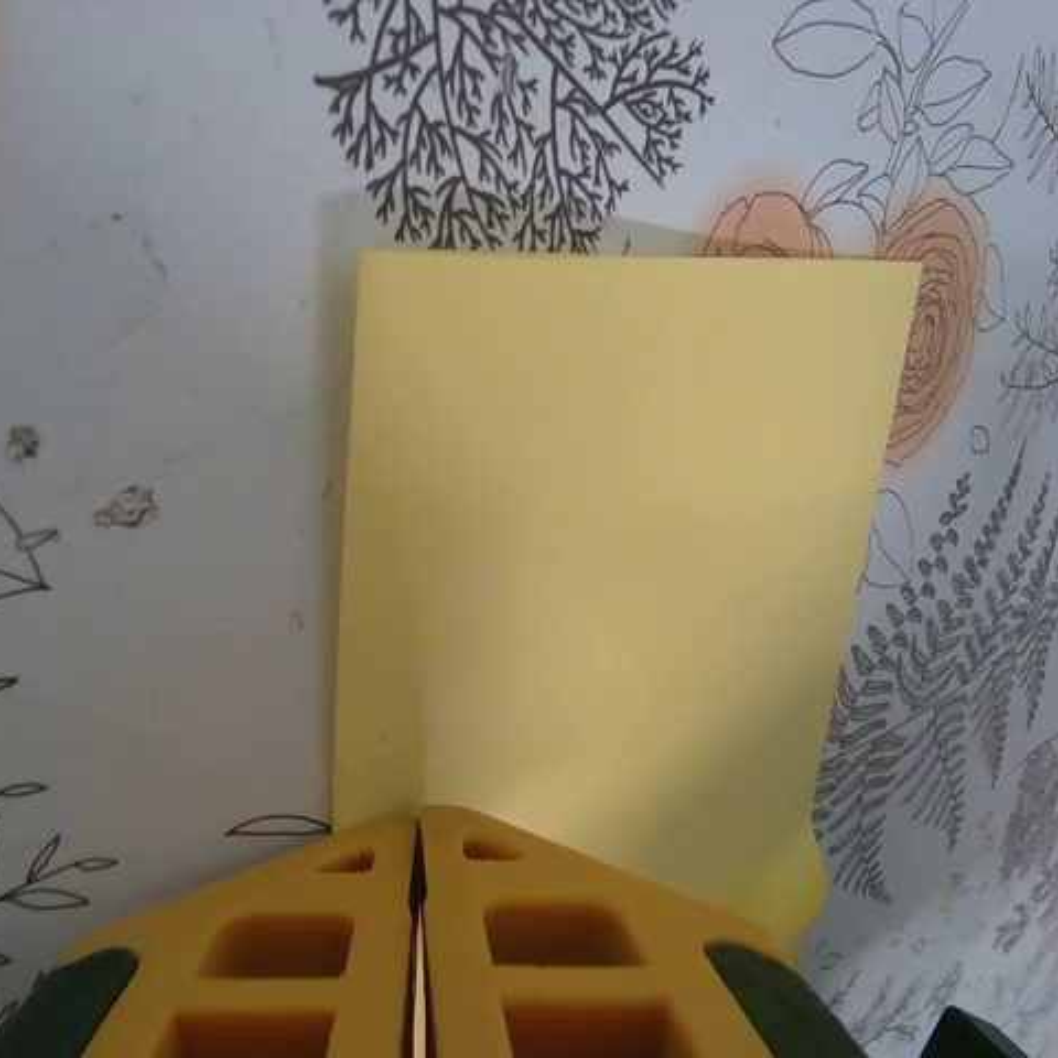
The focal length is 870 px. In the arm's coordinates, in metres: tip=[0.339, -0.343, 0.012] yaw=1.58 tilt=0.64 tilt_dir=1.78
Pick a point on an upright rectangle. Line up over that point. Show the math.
Upright rectangle: at (620, 530)
Going straight down, the gripper lands at: (412, 847)
Offset right in the picture ≈ 0.027 m
Offset up in the picture ≈ 0.031 m
Picture right, in the arm's axes = (cos(yaw), sin(yaw)) = (cos(1.58), sin(1.58)) = (-0.009, 1.000)
Picture up, in the arm's axes = (-sin(yaw), cos(yaw)) = (-1.000, -0.009)
Move = offset right × picture right + offset up × picture up = 0.027 × (-0.009, 1.000) + 0.031 × (-1.000, -0.009) = (-0.031, 0.027) m
Goal = tip + move = (0.339, -0.343) + (-0.031, 0.027) = (0.308, -0.316) m
Length of the move = √((-0.031)² + 0.027²) = 0.041 m
Already lined up (within 0.02 m)? 0.041 ≥ 0.02, so no
